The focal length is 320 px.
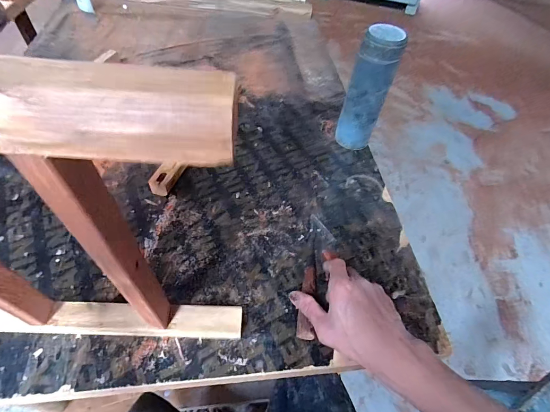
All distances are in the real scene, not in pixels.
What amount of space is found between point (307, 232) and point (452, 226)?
111.0cm

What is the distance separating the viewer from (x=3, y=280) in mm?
299

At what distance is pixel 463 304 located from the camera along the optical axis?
1167 mm

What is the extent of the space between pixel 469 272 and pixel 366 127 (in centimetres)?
99.2

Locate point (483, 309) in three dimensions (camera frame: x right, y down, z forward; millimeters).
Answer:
(768, 381, 1163)

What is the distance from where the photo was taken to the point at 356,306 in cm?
34.1

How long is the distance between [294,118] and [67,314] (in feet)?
1.714

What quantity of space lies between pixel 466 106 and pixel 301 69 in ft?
4.272

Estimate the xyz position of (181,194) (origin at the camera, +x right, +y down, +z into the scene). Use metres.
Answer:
(-0.157, -0.019, 0.527)

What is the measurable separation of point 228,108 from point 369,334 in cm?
28.4

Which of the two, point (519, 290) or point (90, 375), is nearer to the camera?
point (90, 375)

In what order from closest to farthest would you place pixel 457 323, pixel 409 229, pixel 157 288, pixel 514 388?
1. pixel 157 288
2. pixel 514 388
3. pixel 457 323
4. pixel 409 229

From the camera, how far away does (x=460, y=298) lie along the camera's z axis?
1180 mm

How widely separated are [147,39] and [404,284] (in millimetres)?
822

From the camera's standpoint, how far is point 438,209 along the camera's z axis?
1.395m

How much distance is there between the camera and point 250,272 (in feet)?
1.495

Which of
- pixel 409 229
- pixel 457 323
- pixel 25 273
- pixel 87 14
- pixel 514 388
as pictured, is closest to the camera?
pixel 25 273

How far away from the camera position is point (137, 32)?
2.708 ft

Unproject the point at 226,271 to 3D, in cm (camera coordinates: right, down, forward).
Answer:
(-7.0, 9.3, 45.3)

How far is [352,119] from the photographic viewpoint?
573 mm

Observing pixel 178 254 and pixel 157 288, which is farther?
pixel 178 254

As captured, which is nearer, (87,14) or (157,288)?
(157,288)

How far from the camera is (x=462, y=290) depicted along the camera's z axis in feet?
3.940
